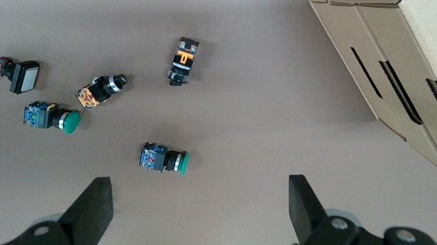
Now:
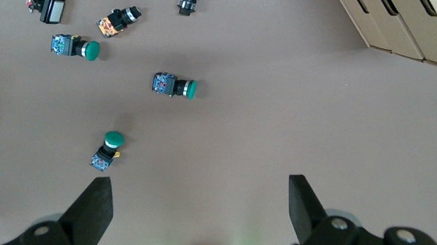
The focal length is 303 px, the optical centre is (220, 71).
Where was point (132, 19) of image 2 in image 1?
[115, 90]
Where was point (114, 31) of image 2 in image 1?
[96, 103]
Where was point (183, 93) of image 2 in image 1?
[174, 169]
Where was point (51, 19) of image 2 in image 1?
[23, 89]
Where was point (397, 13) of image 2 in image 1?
[421, 122]
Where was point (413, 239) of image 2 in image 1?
on the gripper
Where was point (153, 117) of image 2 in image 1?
[140, 188]
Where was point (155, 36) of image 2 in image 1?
[142, 104]
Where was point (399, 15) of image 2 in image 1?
[423, 126]
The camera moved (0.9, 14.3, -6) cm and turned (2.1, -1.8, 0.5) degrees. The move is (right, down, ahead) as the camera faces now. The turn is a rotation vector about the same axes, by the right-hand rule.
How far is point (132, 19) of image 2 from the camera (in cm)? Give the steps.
Match in image 1: (115, 90)
Lens distortion: small
Without the rotation = (115, 90) rotated by (-2.1, 1.8, -0.5) degrees = (125, 102)
Parallax in y = 102 − 19 = 83 px
Pixels from centre = 102 − 71 = 31 px
Depth = (focal length × move down − pixels from centre × move ahead) / parallax = (303 × 14.3 − 31 × (-6)) / 83 = (4332.9 − (-186)) / 83 = 4518.9 / 83 = 54.4 cm
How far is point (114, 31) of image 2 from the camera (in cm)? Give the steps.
Match in image 1: (96, 103)
Lens distortion: small
Without the rotation = (96, 103) rotated by (-2.1, 1.8, -0.5) degrees = (107, 115)
Parallax in y = 115 − 31 = 84 px
Pixels from centre = 115 − 71 = 44 px
Depth = (focal length × move down − pixels from centre × move ahead) / parallax = (303 × 14.3 − 44 × (-6)) / 84 = (4332.9 − (-264)) / 84 = 4596.9 / 84 = 54.7 cm
